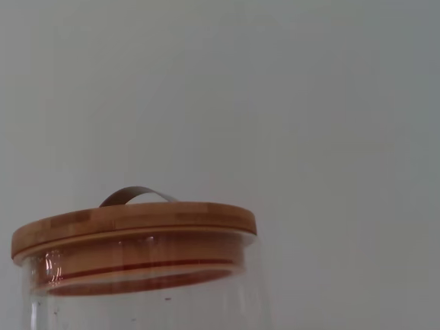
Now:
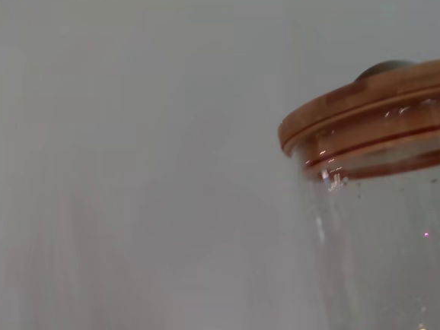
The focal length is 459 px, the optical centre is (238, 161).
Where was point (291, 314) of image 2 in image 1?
out of view
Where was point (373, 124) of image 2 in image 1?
[93, 254]
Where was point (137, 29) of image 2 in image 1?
out of view
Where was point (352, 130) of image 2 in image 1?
[74, 257]
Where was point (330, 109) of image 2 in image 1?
[53, 232]
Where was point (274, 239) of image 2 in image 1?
out of view
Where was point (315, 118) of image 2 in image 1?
[38, 240]
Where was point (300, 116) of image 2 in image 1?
[26, 234]
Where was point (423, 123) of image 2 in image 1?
[139, 259]
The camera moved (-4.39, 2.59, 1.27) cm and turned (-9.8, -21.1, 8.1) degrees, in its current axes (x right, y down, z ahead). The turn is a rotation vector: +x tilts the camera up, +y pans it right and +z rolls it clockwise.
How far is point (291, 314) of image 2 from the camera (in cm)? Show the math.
Same point in image 1: out of view, so can't triangulate
Estimated depth ≈ 53.0 cm
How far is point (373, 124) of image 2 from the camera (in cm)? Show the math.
Same point in image 1: (93, 254)
Lens distortion: small
With the camera's turn undone = (93, 254) rotated by (9.8, 21.1, -8.1) degrees = (276, 178)
Parallax in x = 276 − 373 = -97 px
Pixels from centre = 276 − 238 = 38 px
Depth = (focal length × move right − pixels from centre × move ahead) / parallax = (459 × (-4.39) − 38 × 1.27) / (-97) = (-2015.01 − 48.26) / (-97) = -2063.27 / (-97) = 21.3 cm
